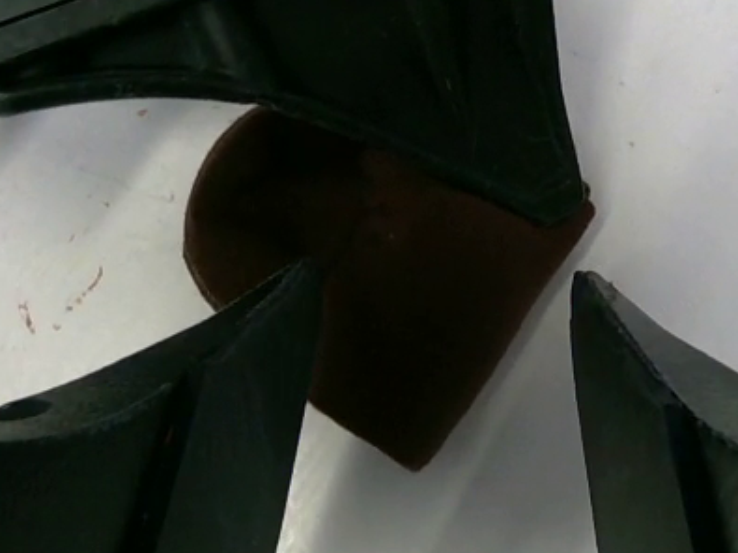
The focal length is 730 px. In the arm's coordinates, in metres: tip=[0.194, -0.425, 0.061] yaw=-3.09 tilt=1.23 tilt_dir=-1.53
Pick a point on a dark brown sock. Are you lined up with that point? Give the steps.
Dark brown sock: at (436, 275)
Spot straight below the gripper: (444, 316)
Gap right in the picture: about -0.002 m
Gap up in the picture: about 0.010 m
Picture right, in the arm's axes = (cos(yaw), sin(yaw)) = (cos(-3.09), sin(-3.09)) = (-0.999, -0.052)
Picture up, in the arm's axes = (-sin(yaw), cos(yaw)) = (0.052, -0.999)
Move = gap right * picture right + gap up * picture up = -0.002 * (-0.999, -0.052) + 0.010 * (0.052, -0.999) = (0.003, -0.010) m
New position = tip + move = (0.194, -0.425) + (0.003, -0.010) = (0.197, -0.435) m
Length of the move = sqrt(0.003^2 + (-0.010)^2) = 0.010 m
Lined up (within 0.02 m)? 0.010 < 0.02, so yes
